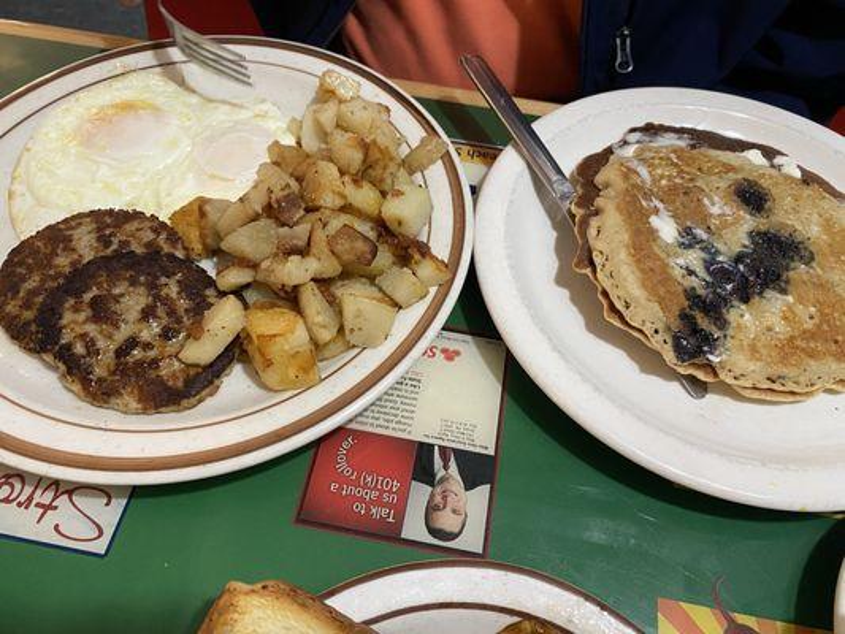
ok so the fried egg and the blueberry pancake at (717, 257), which one is further away from the camera in this shot
Answer:
fried egg
Camera distance of the browned sausage patty at (132, 332)? (Unit: mm) Just the number.
Answer:
476
Distance of point (232, 335) from the lens? (Unit: mm) Just the number.
Answer:
473
